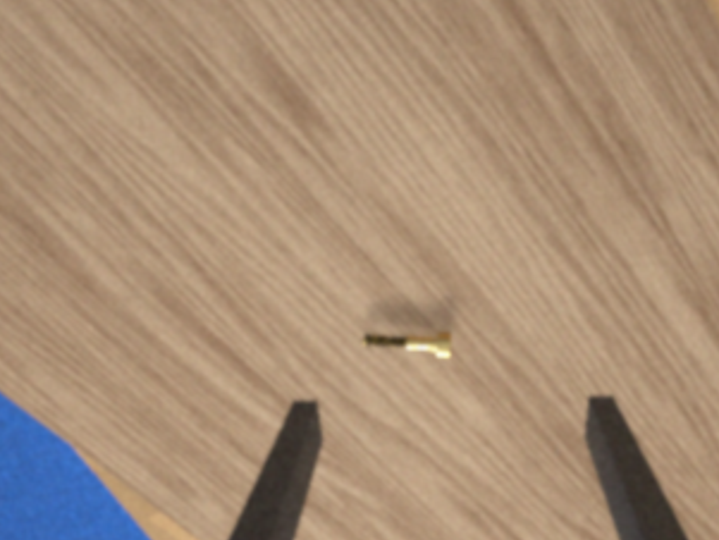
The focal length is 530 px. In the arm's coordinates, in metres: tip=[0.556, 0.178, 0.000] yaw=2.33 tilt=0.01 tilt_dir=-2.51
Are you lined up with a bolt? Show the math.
Bolt: at (414, 342)
Spot straight below the gripper: (450, 318)
Gap right in the image ≈ -0.014 m
Gap up in the image ≈ -0.006 m
Image right, in the arm's axes = (cos(yaw), sin(yaw)) = (cos(2.33), sin(2.33)) = (-0.688, 0.725)
Image up, in the arm's axes = (-sin(yaw), cos(yaw)) = (-0.725, -0.688)
Move = gap right × image right + gap up × image up = -0.014 × (-0.688, 0.725) + (-0.006) × (-0.725, -0.688) = (0.014, -0.006) m
Target = tip + move = (0.556, 0.178) + (0.014, -0.006) = (0.570, 0.172) m
Length of the move = √(0.014² + (-0.006)²) = 0.015 m
Lined up (within 0.02 m)? 0.015 < 0.02, so yes
